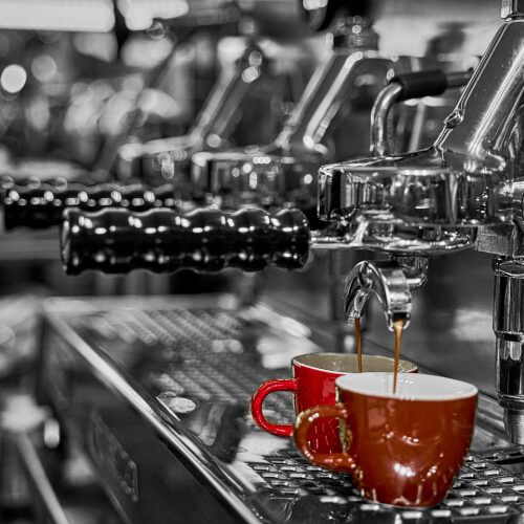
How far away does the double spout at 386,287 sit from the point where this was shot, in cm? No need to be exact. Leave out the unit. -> 70
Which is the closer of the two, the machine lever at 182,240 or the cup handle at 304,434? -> cup handle
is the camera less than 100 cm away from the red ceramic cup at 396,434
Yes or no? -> yes
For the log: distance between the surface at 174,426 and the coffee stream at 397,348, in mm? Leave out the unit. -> 196
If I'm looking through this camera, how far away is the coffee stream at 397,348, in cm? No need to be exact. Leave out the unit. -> 70
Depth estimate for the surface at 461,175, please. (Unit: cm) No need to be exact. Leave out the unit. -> 70
